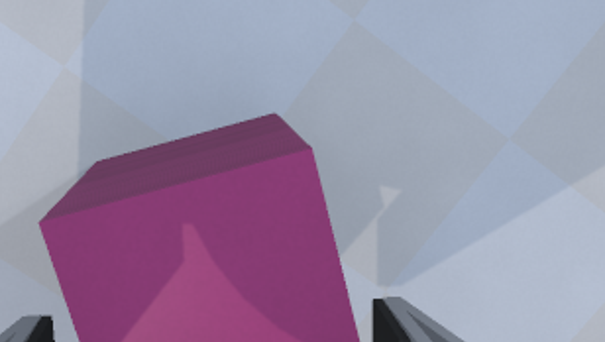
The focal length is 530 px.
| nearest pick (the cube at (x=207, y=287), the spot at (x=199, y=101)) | the cube at (x=207, y=287) |
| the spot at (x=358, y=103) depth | 4.7 inches |
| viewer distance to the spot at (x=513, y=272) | 5.4 inches |
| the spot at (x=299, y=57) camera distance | 4.5 inches |
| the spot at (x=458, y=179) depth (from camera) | 5.1 inches |
